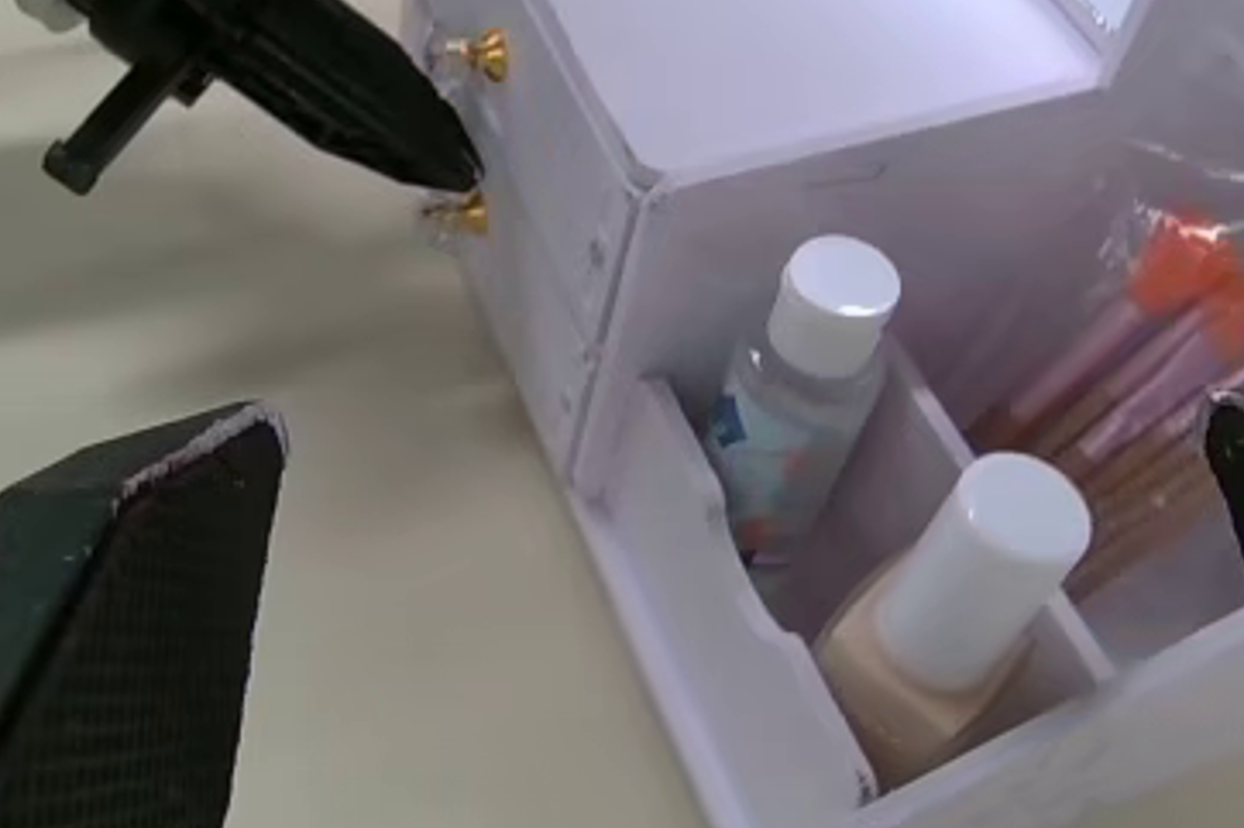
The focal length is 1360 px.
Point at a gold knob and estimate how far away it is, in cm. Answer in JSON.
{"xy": [482, 53], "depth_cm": 32.3}
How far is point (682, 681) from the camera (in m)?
0.313
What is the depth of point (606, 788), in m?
0.310
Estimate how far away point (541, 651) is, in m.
0.328
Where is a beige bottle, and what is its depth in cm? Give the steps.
Location: (926, 640)
Edges: (895, 564), (1012, 664)
Apparent size = sqrt((1012 - 895)^2 + (664 - 564)^2) = 154 px
Real size ≈ 2.7 cm
Distance from the camera = focal length * real size / apparent size = 1360 * 2.7 / 154 = 23.8 cm
